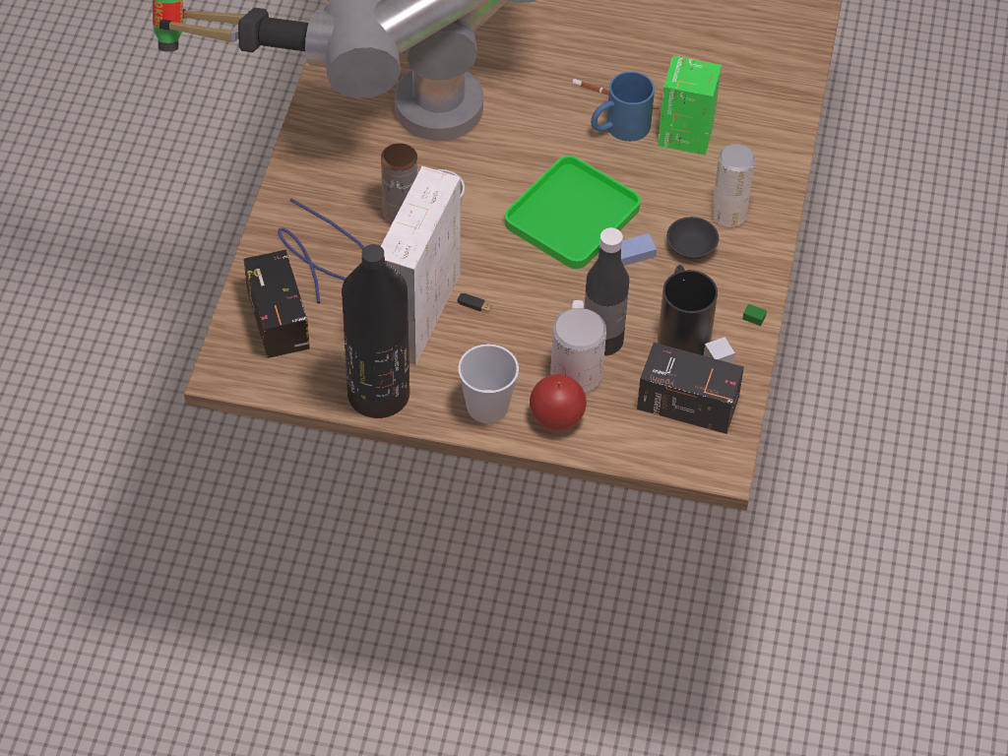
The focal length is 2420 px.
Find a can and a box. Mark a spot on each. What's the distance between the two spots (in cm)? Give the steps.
Can: at (397, 177), depth ~ 349.4 cm
Box: at (689, 104), depth ~ 360.4 cm
Difference in the image plane ~ 44.7 cm
Depth difference = 360.4 - 349.4 = 11.0 cm
Distance = sqrt(difference in the image plane**2 + depth difference**2) = sqrt(44.7**2 + 11.0**2) = 46.0 cm
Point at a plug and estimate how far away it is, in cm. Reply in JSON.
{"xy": [473, 302], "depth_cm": 349.3}
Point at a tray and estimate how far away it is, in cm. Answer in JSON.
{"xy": [571, 211], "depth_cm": 360.9}
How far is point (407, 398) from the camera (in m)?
3.389
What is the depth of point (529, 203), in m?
3.616
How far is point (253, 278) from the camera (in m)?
3.437
